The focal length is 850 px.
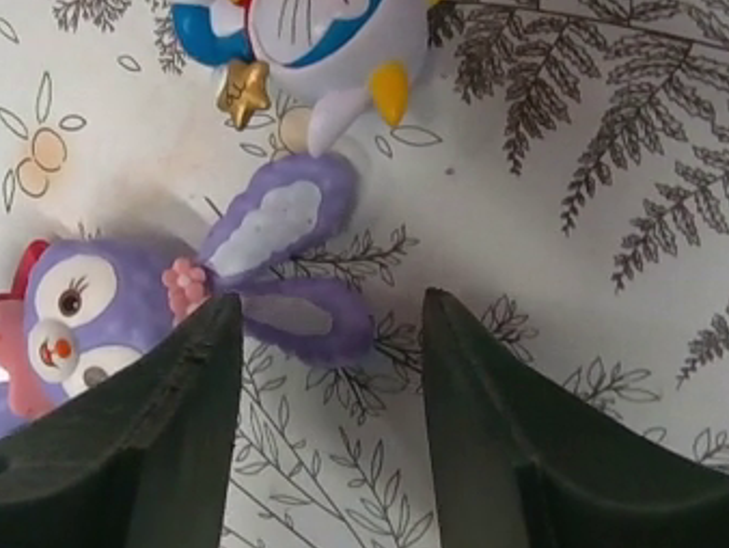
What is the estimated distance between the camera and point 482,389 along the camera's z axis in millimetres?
99

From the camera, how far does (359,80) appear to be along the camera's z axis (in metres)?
0.12

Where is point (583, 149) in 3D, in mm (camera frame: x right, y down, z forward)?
(36, -21, 139)

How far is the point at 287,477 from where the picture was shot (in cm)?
17.3

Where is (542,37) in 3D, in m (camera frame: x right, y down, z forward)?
(0.029, -0.039, 0.138)

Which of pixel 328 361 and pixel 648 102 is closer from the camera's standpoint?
pixel 648 102

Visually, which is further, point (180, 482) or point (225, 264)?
point (225, 264)

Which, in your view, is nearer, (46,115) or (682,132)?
(682,132)

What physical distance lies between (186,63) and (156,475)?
10.3 cm

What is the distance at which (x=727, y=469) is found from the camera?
142 mm

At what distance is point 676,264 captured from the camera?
0.453ft

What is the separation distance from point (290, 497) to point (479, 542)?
0.09 m

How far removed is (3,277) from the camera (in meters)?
0.19

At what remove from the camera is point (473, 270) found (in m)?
0.15

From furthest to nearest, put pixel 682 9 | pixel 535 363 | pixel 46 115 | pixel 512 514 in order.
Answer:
1. pixel 46 115
2. pixel 535 363
3. pixel 682 9
4. pixel 512 514

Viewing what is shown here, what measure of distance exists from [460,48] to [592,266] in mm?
43

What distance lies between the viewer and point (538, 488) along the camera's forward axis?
0.227 ft

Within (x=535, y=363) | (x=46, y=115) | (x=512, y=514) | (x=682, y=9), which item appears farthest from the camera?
(x=46, y=115)

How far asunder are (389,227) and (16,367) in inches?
2.88

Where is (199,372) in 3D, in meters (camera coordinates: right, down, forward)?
(-0.020, 0.012, 0.104)

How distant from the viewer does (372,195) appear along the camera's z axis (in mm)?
154

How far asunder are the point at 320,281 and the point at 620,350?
0.05 meters

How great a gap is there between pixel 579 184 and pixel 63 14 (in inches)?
4.33
